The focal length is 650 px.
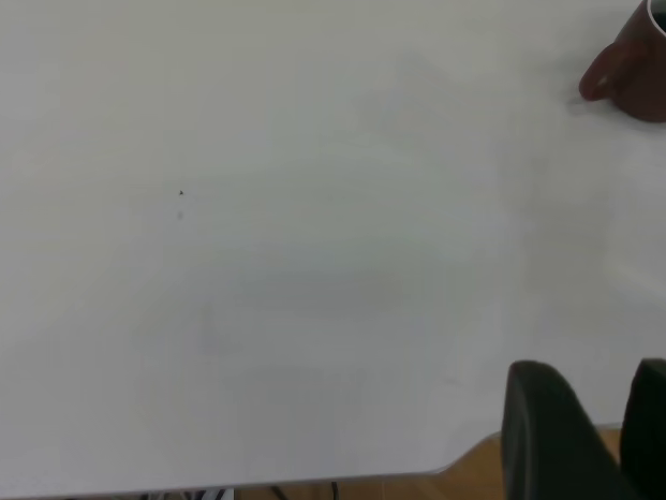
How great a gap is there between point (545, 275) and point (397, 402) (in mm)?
155

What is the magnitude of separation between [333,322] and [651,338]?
0.779ft

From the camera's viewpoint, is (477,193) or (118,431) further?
(477,193)

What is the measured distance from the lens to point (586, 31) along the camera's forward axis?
0.612 meters

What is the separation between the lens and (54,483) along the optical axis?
0.450 metres

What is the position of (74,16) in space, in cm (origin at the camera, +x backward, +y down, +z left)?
(-62.1, -21.7, 23.9)

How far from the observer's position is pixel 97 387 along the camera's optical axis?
47.7 centimetres

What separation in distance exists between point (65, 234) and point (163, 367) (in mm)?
139

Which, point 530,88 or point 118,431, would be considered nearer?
point 118,431

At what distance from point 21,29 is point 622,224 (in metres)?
0.556

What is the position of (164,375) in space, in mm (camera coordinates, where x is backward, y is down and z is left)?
(-480, 91, 122)

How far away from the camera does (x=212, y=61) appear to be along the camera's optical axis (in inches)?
23.58

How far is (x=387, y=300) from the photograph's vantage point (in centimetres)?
50.3

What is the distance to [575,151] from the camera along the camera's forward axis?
1.833 feet

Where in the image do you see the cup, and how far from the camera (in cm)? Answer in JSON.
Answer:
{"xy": [639, 69], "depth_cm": 53.0}

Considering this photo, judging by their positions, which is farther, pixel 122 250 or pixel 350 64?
pixel 350 64

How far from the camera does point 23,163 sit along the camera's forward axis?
1.822 feet

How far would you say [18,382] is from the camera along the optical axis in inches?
18.87
